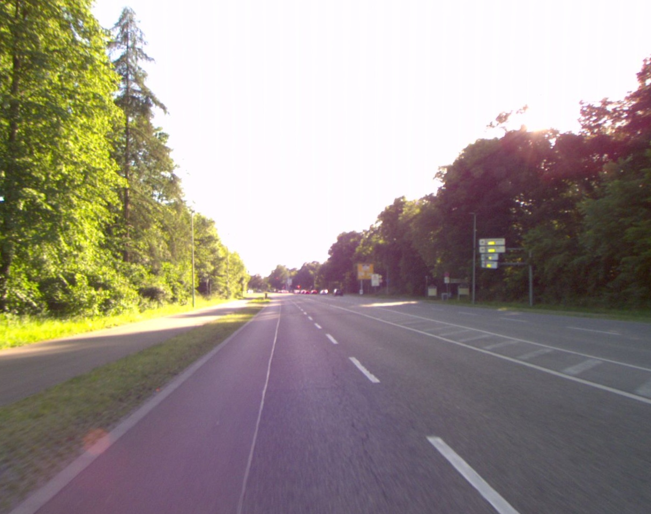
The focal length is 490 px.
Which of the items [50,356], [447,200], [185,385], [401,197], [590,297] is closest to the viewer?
[185,385]

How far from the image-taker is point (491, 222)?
4383cm

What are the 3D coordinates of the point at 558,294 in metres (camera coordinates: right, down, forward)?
(16.01, 2.74, 35.43)

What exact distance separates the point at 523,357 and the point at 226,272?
6367 cm

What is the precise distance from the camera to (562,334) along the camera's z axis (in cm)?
1639

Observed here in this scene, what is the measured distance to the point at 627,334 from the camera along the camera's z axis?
16.0 meters

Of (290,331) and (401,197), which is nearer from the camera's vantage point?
(290,331)

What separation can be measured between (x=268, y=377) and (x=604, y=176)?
2997cm

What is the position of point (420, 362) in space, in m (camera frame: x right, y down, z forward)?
(2.04, 2.35, 10.81)

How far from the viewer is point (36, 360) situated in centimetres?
1152

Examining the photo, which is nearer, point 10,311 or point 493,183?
point 10,311

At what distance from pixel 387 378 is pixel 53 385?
20.0 ft

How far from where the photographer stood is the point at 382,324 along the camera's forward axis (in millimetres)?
22402

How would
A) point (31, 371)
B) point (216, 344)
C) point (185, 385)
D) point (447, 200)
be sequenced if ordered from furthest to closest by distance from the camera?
point (447, 200)
point (216, 344)
point (31, 371)
point (185, 385)

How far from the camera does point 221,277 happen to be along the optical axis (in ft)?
220

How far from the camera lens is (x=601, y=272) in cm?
2988

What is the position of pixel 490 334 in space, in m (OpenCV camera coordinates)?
(5.36, 2.64, 16.47)

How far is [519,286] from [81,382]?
38.7 meters

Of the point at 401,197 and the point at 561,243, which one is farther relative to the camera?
the point at 401,197

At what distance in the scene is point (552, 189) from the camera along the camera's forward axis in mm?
34973

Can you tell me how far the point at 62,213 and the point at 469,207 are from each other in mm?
39691

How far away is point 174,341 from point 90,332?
540 centimetres

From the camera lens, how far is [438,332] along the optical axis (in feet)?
57.8
